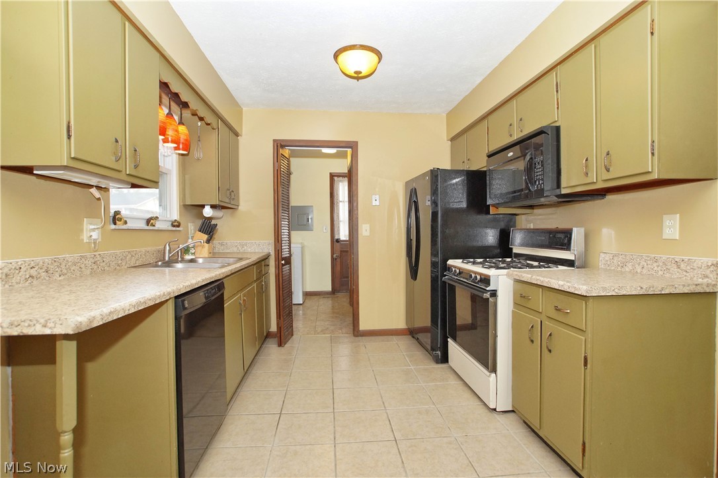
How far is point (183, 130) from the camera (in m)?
2.323
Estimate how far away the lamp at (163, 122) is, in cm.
220.0
